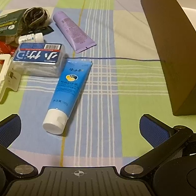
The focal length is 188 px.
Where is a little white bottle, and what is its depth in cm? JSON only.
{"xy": [30, 38], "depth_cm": 33.5}
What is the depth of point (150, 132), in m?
0.11
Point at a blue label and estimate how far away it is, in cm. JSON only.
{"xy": [39, 59], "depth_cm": 29.1}
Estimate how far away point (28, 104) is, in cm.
26.9
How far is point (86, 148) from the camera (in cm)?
22.3
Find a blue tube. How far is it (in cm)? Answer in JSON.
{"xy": [68, 88], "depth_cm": 26.6}
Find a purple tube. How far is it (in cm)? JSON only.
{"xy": [73, 30], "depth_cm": 35.9}
